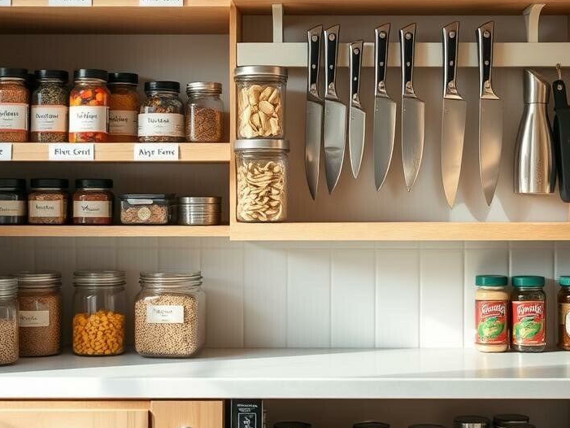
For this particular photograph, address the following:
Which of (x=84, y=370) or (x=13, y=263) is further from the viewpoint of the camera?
(x=13, y=263)

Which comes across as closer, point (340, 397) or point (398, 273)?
point (340, 397)

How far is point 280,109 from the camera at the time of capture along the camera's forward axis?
220 cm

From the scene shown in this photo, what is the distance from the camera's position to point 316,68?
2.30 meters

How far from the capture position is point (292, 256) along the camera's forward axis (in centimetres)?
247

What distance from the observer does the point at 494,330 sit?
235 centimetres

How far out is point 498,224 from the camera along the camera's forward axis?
218 centimetres

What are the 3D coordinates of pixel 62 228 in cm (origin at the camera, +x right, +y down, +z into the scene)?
(-51, 3, 222)

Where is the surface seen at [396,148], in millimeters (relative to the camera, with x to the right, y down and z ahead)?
(276, -162, 2403)

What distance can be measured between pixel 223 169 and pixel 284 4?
1.53 ft

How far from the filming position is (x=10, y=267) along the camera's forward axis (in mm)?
2497

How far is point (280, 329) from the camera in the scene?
247 cm

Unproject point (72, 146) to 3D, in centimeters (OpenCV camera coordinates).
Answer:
(-48, -15, 216)

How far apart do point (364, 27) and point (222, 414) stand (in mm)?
1038

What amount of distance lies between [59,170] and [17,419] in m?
0.72

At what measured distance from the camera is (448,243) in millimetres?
2464

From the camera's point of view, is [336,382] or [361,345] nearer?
[336,382]

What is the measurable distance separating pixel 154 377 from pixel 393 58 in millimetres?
934

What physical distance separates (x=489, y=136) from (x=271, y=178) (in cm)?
55

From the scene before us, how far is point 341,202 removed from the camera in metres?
2.45

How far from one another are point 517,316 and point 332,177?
0.56 metres
